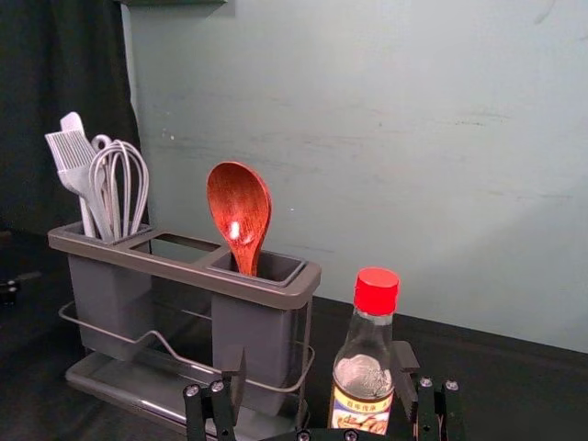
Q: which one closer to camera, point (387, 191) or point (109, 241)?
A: point (109, 241)
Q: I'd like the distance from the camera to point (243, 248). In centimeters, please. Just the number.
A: 28.8
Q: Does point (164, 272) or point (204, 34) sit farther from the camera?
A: point (204, 34)
